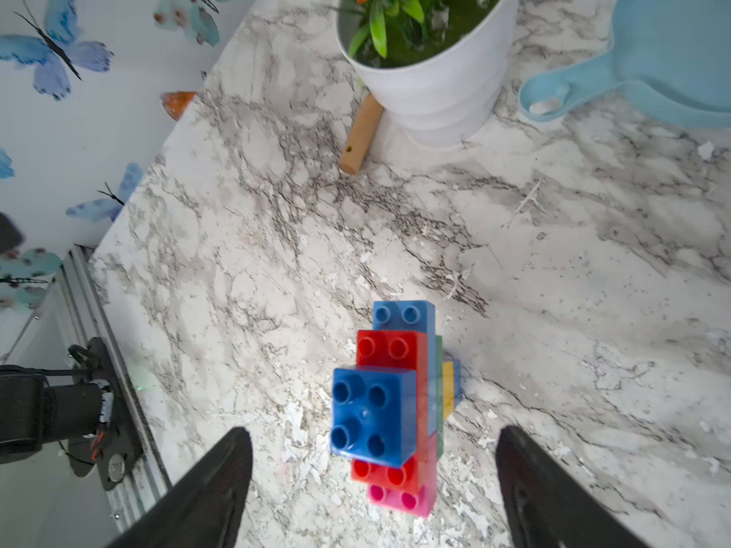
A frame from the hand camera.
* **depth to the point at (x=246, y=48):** 18.3in
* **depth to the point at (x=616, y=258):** 8.9in
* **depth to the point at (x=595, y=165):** 9.6in
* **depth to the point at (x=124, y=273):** 19.1in
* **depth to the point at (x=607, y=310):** 8.8in
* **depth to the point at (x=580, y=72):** 9.0in
